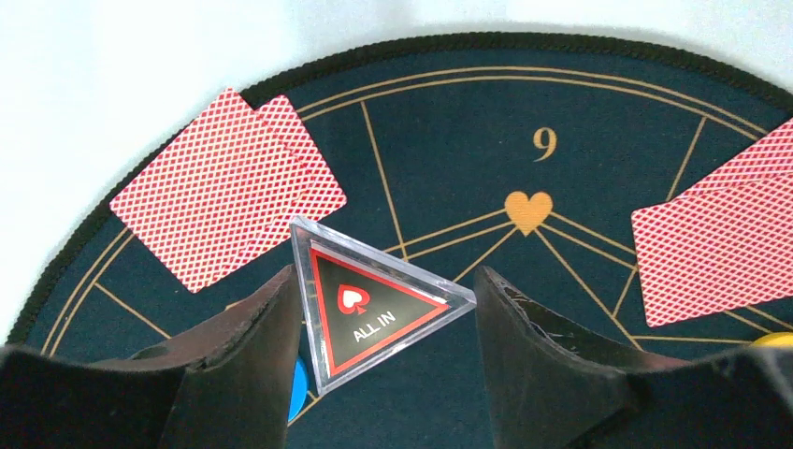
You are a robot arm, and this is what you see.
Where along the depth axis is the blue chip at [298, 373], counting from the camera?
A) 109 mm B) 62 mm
A
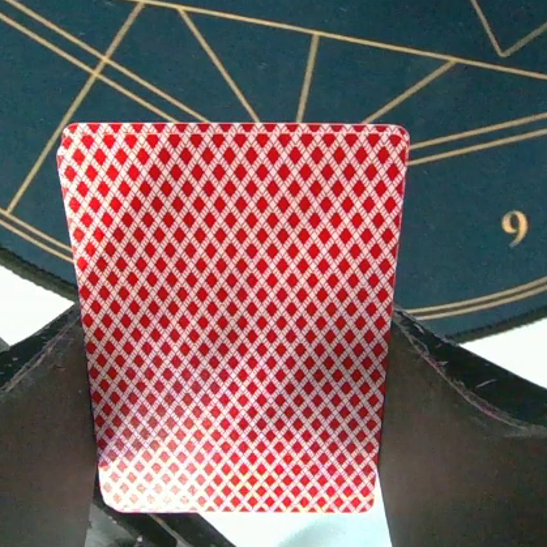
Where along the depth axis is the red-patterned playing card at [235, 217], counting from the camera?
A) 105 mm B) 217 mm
A
